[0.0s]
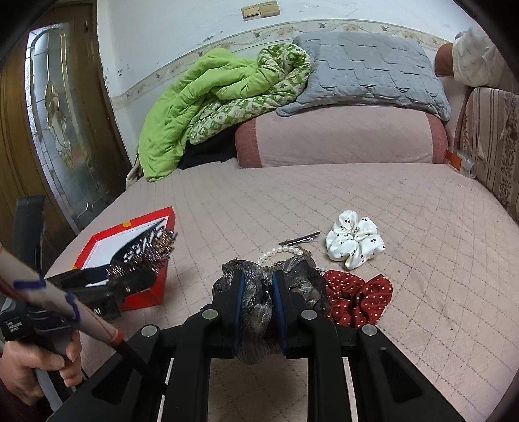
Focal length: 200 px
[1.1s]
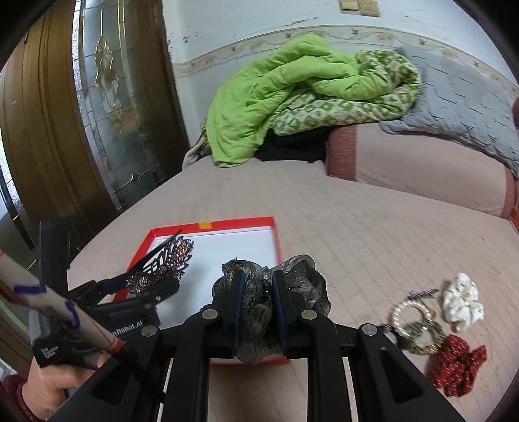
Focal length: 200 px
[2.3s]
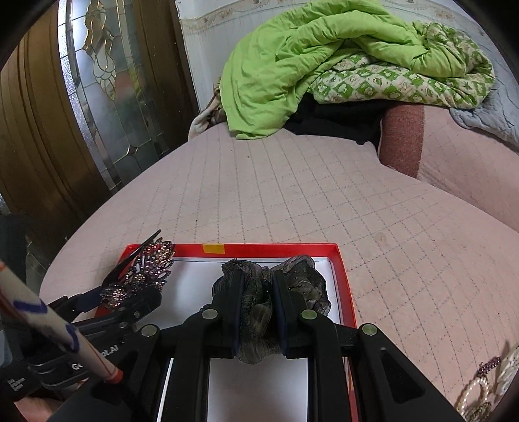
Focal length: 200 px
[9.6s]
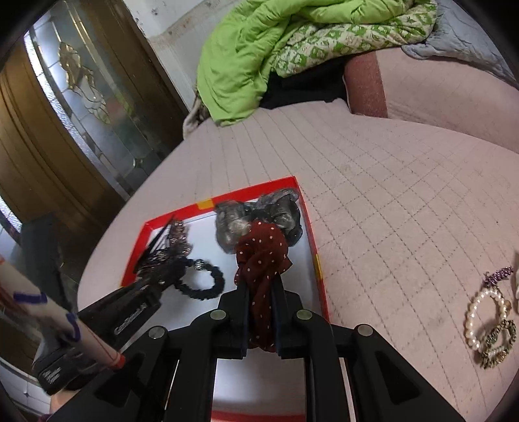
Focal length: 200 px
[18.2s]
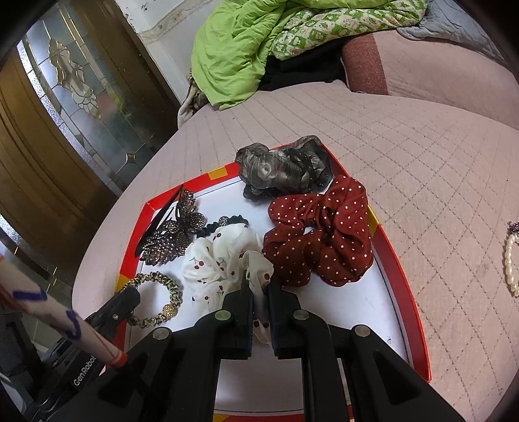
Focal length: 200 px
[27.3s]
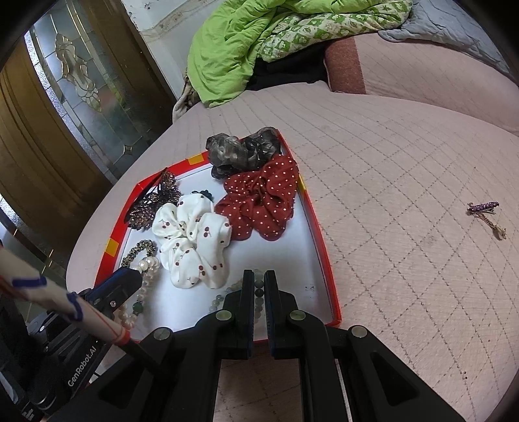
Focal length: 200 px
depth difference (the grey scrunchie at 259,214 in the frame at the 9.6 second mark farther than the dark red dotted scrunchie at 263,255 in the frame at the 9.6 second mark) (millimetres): 82
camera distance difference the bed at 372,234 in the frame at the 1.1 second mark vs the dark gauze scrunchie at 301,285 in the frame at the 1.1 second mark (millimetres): 224
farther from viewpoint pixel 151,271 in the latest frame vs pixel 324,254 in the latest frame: pixel 151,271 in the latest frame
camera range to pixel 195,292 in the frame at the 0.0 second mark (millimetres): 262
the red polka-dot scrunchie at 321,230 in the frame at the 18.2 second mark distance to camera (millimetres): 131
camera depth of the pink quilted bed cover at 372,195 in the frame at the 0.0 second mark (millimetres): 371
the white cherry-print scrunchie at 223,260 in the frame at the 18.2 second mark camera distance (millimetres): 133
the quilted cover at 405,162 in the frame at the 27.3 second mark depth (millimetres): 193
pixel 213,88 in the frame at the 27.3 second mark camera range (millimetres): 492
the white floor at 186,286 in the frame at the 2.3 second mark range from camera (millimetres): 206
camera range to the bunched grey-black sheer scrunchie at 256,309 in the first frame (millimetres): 99
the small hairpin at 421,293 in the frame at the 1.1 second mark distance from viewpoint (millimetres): 217
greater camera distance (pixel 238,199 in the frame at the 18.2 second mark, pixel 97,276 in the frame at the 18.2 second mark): pixel 97,276 in the frame at the 18.2 second mark
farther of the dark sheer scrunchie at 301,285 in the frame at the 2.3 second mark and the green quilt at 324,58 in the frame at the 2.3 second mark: green quilt
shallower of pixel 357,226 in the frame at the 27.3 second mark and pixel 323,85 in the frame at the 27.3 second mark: pixel 357,226 in the frame at the 27.3 second mark
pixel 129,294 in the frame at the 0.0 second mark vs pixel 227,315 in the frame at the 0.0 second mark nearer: pixel 227,315 in the frame at the 0.0 second mark
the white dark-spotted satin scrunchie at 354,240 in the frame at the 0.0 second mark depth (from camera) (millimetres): 254
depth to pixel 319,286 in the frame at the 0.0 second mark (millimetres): 127
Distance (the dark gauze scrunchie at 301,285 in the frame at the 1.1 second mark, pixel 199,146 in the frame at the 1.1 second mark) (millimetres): 821
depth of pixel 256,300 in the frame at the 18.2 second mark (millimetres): 103
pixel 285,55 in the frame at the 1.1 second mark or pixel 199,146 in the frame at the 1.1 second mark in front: pixel 285,55 in the frame at the 1.1 second mark
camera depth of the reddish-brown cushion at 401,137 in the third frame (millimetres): 331
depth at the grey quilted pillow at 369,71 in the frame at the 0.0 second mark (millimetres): 433
